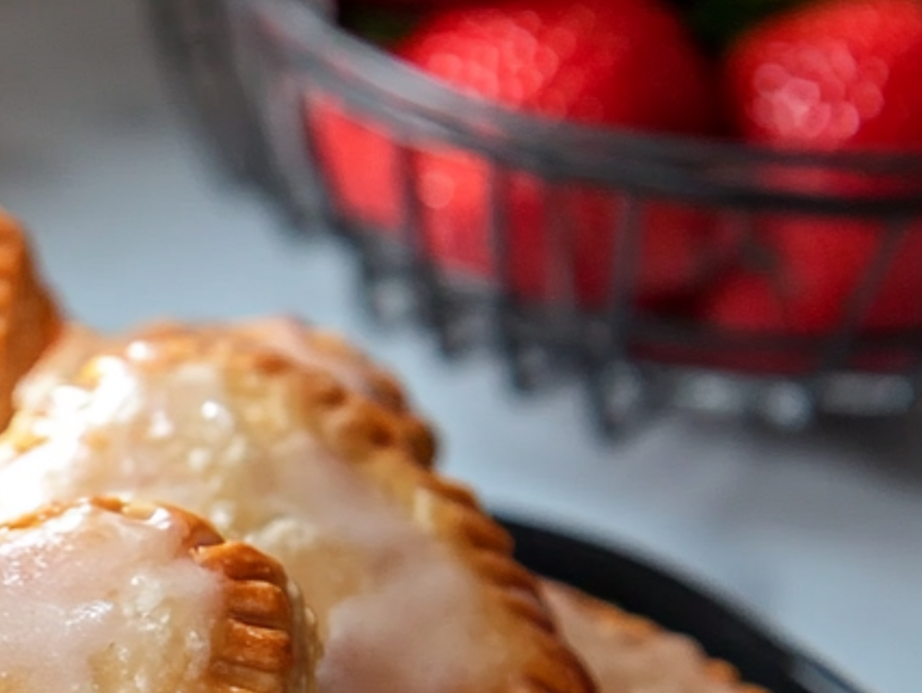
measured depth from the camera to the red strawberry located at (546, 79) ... 59.0 centimeters
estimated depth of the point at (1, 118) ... 69.9 centimeters
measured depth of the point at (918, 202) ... 56.4 centimeters
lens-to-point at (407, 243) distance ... 60.5 centimeters
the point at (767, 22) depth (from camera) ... 60.2 centimeters
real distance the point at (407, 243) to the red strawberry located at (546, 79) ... 2.9 centimeters
